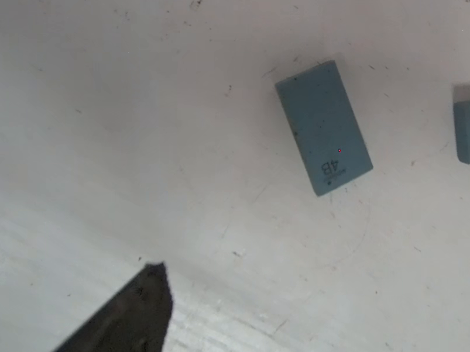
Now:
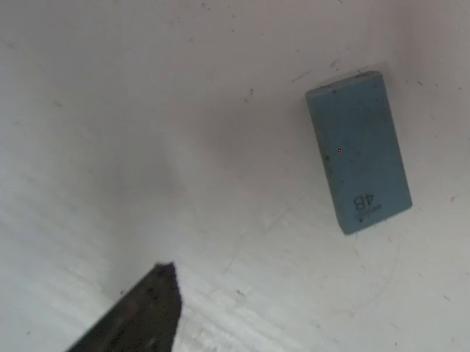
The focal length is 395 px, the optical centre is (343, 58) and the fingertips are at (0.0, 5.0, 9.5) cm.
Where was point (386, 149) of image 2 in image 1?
[344, 123]
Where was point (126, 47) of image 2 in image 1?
[126, 62]
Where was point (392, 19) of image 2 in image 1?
[342, 17]
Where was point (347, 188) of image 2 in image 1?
[315, 157]
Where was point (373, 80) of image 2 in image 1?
[327, 67]
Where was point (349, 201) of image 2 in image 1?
[318, 168]
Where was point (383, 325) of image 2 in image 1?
[363, 276]
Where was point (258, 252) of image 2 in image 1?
[248, 219]
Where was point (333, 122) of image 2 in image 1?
[298, 105]
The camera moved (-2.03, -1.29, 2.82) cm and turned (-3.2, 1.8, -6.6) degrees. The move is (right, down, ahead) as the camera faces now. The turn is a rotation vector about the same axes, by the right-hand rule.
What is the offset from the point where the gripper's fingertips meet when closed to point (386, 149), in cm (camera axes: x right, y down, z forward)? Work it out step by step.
Same point in image 1: (344, 123)
Lens distortion: small
Corrected for the turn = (344, 123) rotated by (3.2, -1.8, 6.6) degrees = (325, 100)
Shift in x = 325 - 386 = -61 px
Pixels from centre = 325 - 343 = -18 px
Depth = (focal length × move right - pixels from centre × move ahead) / shift = (395 × (-2.03) - (-18) × 2.82) / (-61) = (-801.85 - (-50.76)) / (-61) = -751.09 / (-61) = 12.3 cm
Right of the camera = (x - centre x) × depth / focal length = (386 - 343) × 12.3 / 395 = 1.3 cm
Down from the camera = (y - centre y) × depth / focal length = (149 - 58) × 12.3 / 395 = 2.8 cm
Offset = (right, down, depth) - fingertips = (1.3, 2.8, 12.3) - (0.0, 5.0, 9.5) = (1.3, -2.2, 2.8) cm
Between the fingers? no
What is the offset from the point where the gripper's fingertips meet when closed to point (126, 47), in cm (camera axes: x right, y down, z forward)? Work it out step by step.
Same point in image 1: (126, 62)
Lens distortion: small
Corrected for the turn = (126, 62) rotated by (3.2, -1.8, 6.6) degrees = (111, 14)
Shift in y = 14 - 47 = -33 px
Pixels from centre = 14 - 58 = -44 px
Depth = (focal length × move down - pixels from centre × move ahead) / shift = (395 × (-1.29) - (-44) × 2.82) / (-33) = (-509.55 - (-124.08)) / (-33) = -385.47 / (-33) = 11.7 cm
Right of the camera = (x - centre x) × depth / focal length = (126 - 343) × 11.7 / 395 = -6.4 cm
Down from the camera = (y - centre y) × depth / focal length = (47 - 58) × 11.7 / 395 = -0.3 cm
Offset = (right, down, depth) - fingertips = (-6.4, -0.3, 11.7) - (0.0, 5.0, 9.5) = (-6.4, -5.3, 2.2) cm
Between the fingers? no
